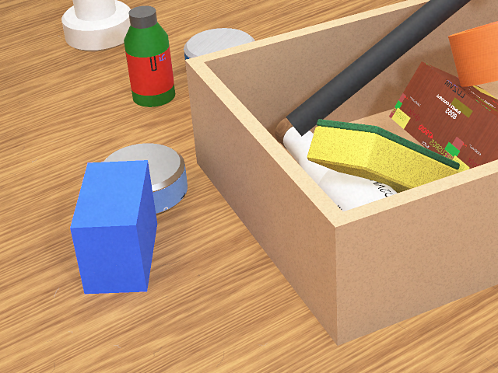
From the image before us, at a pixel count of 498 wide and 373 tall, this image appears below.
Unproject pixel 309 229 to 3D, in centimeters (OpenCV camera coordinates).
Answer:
(4.7, 3.4, 75.9)

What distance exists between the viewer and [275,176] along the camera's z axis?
79.5 cm

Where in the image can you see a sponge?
[377, 155]

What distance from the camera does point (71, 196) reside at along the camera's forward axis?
97.0 centimetres

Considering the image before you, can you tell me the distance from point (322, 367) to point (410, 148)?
0.651 feet

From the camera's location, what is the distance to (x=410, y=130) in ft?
3.033

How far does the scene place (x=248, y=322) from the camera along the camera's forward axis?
807 mm

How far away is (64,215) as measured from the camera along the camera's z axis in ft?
3.101

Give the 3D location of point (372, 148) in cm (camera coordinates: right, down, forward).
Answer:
(10.0, -3.1, 79.0)

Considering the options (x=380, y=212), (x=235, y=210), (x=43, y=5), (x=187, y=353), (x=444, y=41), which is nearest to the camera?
(x=380, y=212)

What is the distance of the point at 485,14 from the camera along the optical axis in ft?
3.438

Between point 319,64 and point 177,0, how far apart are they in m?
0.408

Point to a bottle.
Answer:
(149, 59)

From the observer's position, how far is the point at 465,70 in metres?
0.882

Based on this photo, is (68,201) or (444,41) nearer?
(68,201)

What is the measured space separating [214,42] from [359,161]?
40.6cm

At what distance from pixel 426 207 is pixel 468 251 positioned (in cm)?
7.3

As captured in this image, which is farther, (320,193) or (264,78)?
(264,78)

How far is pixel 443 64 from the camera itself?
1060 millimetres
